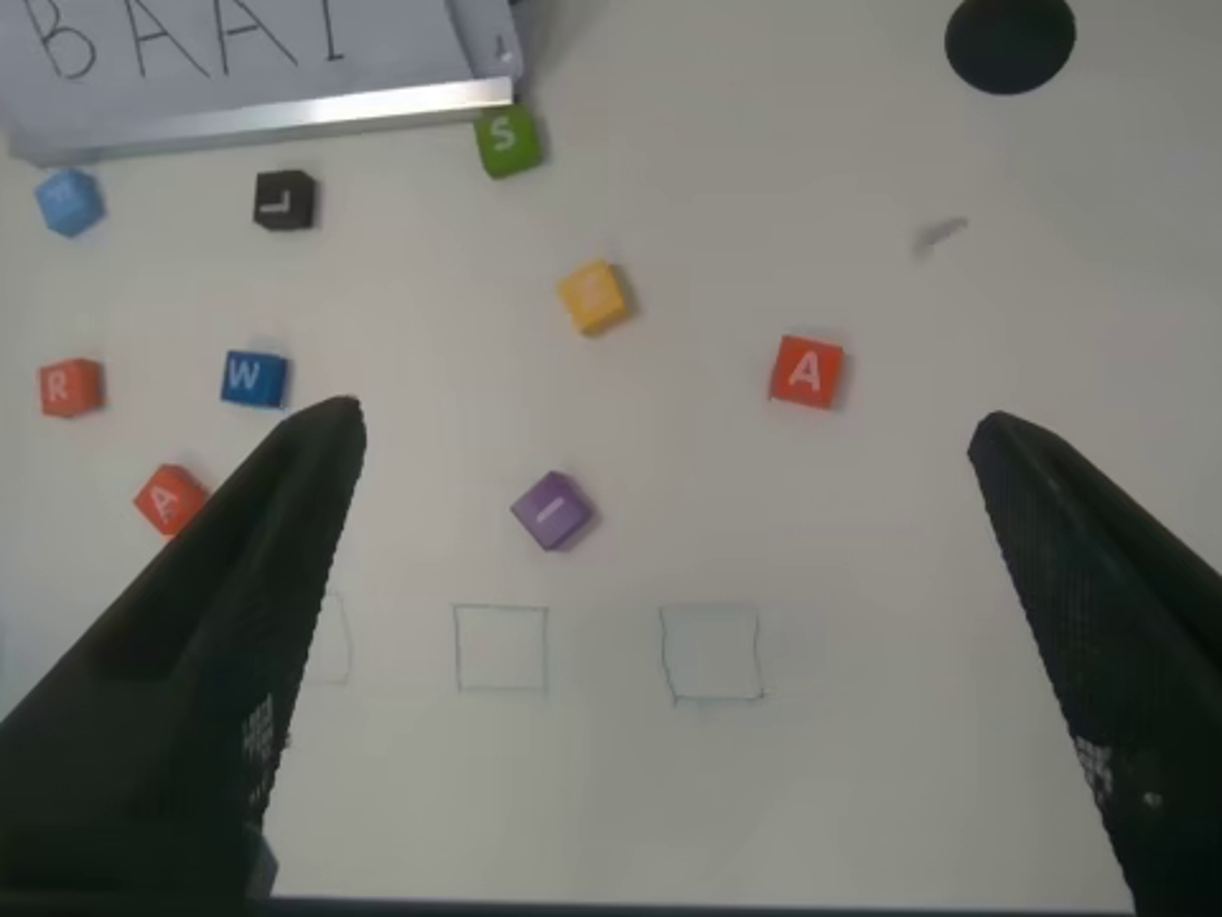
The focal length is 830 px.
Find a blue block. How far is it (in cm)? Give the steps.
Location: (255, 370)
Edges: (224, 375), (284, 383)
Apparent size = sqrt((284 - 224)**2 + (383 - 375)**2) = 61 px
True size ~ 3.4 cm
Distance from the camera = focal length * true size / apparent size = 830 * 3.4 / 61 = 46.3 cm
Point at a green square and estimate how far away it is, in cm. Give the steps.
Location: (510, 141)
Edges: (498, 111), (518, 172)
Apparent size = sqrt((518 - 498)**2 + (172 - 111)**2) = 64 px
True size ~ 3.4 cm
Distance from the camera = focal length * true size / apparent size = 830 * 3.4 / 64 = 44.1 cm
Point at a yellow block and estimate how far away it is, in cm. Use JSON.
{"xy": [589, 291], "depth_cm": 42.3}
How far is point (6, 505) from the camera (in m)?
0.51
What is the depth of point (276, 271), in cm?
48.3
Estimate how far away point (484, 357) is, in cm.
45.0
